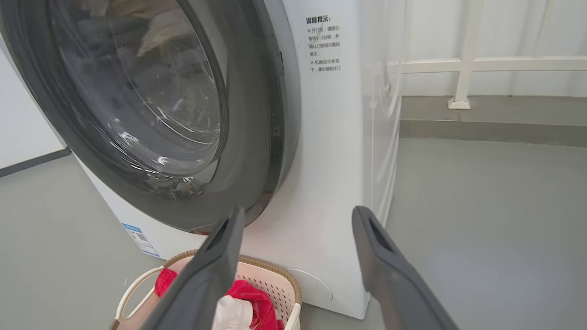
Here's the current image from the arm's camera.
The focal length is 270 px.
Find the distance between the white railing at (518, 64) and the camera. roughly 1008 mm
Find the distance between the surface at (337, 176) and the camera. roughly 334 mm
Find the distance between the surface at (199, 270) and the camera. roughly 74 mm
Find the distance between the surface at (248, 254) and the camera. roughly 505 mm
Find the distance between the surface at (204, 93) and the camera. roughly 393 mm
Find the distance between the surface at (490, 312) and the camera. roughly 492 mm
